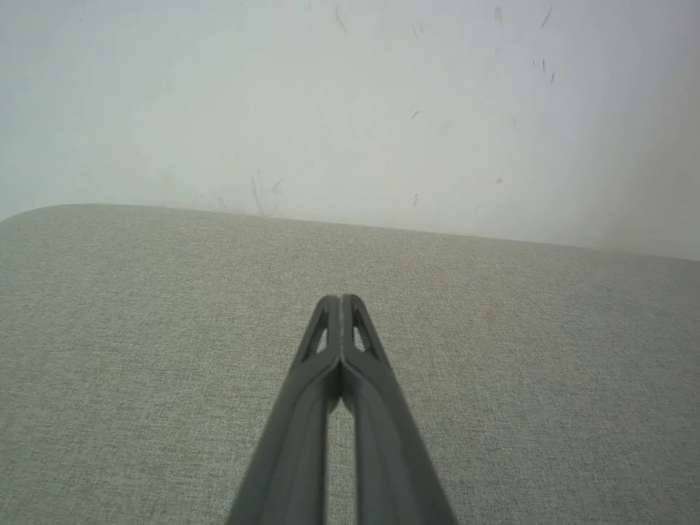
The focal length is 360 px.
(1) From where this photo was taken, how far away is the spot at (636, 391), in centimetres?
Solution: 25.5
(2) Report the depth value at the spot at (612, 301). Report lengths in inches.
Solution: 13.9
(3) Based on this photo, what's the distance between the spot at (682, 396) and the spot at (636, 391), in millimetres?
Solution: 39
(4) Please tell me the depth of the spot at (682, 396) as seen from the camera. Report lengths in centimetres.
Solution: 25.6
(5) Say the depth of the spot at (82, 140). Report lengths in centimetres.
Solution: 55.7
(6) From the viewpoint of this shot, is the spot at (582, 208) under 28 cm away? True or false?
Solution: false
